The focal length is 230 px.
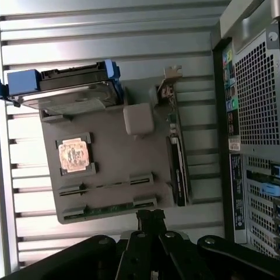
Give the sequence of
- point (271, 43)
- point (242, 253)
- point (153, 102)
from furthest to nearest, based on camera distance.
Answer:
point (153, 102) → point (271, 43) → point (242, 253)

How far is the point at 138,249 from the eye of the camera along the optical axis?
9.1 centimetres

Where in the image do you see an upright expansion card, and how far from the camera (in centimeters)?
[178,163], 29.1 centimeters

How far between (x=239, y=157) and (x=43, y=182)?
31.2 centimetres

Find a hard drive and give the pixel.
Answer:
(64, 88)

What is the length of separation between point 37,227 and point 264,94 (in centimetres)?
37.7

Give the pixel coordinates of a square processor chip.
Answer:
(75,154)

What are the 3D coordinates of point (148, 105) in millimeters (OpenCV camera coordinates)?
(9, -34, 227)

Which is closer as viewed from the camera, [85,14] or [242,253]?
[242,253]

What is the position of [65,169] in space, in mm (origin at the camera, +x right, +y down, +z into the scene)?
(-115, 45, 351)

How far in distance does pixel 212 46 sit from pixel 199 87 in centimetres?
6.5

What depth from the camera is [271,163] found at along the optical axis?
243mm

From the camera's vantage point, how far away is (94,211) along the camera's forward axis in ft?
1.182

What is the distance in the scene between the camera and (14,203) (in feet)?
1.207

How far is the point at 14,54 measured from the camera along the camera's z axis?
0.368 metres

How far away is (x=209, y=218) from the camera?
37.0 cm

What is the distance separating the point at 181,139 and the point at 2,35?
33.1 centimetres

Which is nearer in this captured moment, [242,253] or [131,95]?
[242,253]

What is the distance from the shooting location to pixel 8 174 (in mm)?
367

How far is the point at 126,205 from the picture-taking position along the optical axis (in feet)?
1.182
